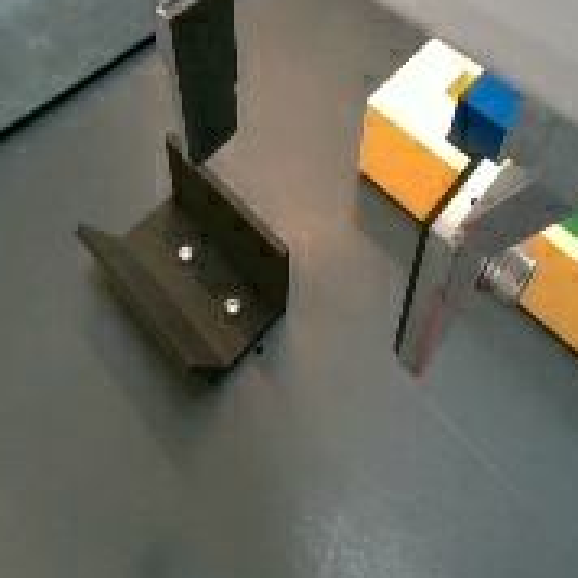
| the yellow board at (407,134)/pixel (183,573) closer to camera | Pixel (183,573). |
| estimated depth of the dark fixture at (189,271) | 367 millimetres. |
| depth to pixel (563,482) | 306 millimetres. |
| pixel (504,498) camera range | 300 millimetres. |
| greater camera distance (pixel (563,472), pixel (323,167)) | Pixel (323,167). |
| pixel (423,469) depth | 308 millimetres. |
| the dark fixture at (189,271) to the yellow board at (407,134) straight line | 173 millimetres. |
